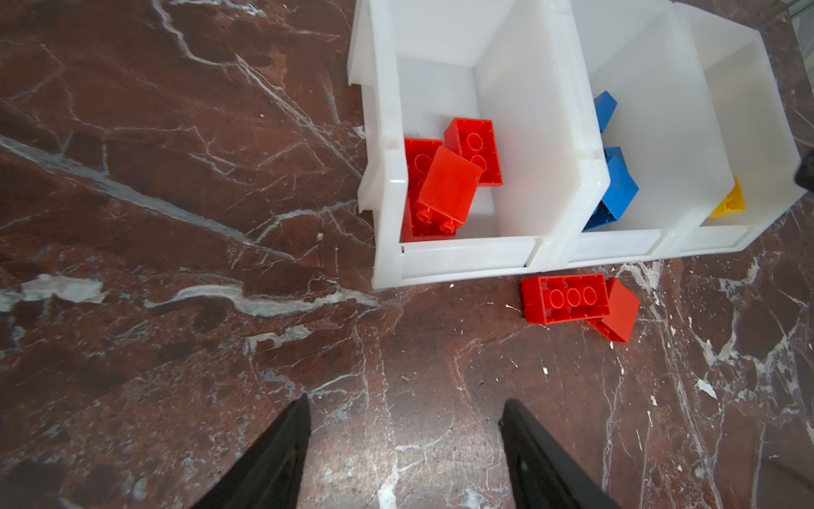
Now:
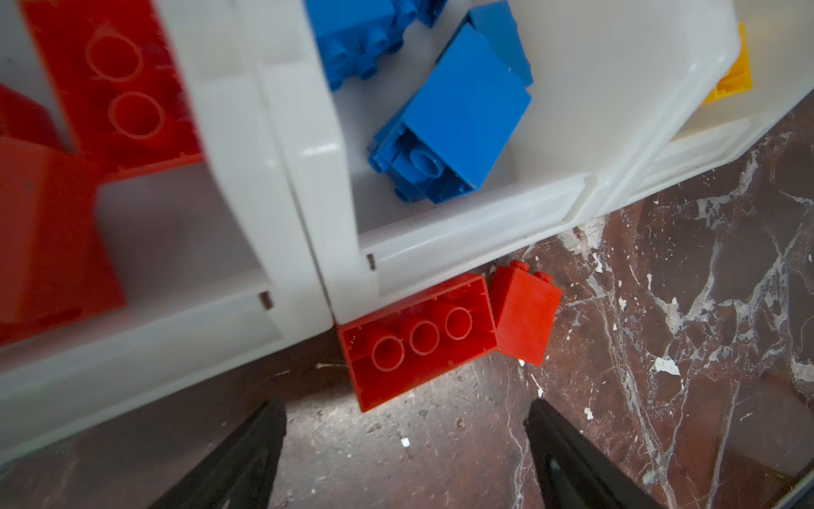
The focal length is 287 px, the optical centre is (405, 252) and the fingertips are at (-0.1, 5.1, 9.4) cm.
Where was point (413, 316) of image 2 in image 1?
[569, 283]
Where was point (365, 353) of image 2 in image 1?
[547, 294]
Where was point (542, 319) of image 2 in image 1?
[629, 313]
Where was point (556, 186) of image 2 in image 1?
[647, 231]
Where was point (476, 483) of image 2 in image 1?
[583, 419]
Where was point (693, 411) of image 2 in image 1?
[730, 433]
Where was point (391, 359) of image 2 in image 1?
[557, 302]
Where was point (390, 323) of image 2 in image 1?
[559, 283]
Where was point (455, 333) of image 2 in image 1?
[588, 300]
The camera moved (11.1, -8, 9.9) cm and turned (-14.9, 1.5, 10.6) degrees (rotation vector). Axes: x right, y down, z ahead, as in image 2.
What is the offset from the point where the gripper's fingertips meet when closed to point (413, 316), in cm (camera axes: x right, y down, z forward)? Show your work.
In image 1: (569, 283)
Lens distortion: small
With the camera's turn undone = (569, 283) rotated by (14.9, -1.5, -10.6) degrees = (558, 178)
Parallax in x = 558 - 413 = 145 px
Pixels from centre = 558 - 405 = 153 px
Depth = (focal length · move right - pixels from centre · move ahead) / parallax = (287 · 11.1 - 153 · 9.9) / 145 = (3185.7 - 1514.7) / 145 = 1671 / 145 = 11.5 cm
Right of the camera ≈ 0.3 cm
Down from the camera ≈ 2.4 cm
From the fingertips = (right, down, depth) - fingertips = (0.3, 2.4, 11.5) - (-0.1, 5.1, 9.4) = (0.4, -2.7, 2.1) cm
Is that point where the fingertips would close? no
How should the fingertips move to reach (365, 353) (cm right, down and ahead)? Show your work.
In image 1: (547, 294)
Lens distortion: small
With the camera's turn undone = (547, 294) rotated by (14.9, -1.5, -10.6) degrees = (537, 193)
Parallax in x = 537 - 365 = 172 px
Pixels from centre = 537 - 405 = 132 px
Depth = (focal length · move right - pixels from centre · move ahead) / parallax = (287 · 11.1 - 132 · 9.9) / 172 = (3185.7 - 1306.8) / 172 = 1878.9 / 172 = 10.9 cm
Right of the camera ≈ -1.5 cm
Down from the camera ≈ 3.6 cm
From the fingertips = (right, down, depth) - fingertips = (-1.5, 3.6, 10.9) - (-0.1, 5.1, 9.4) = (-1.4, -1.5, 1.5) cm
Is that point where the fingertips would close? no
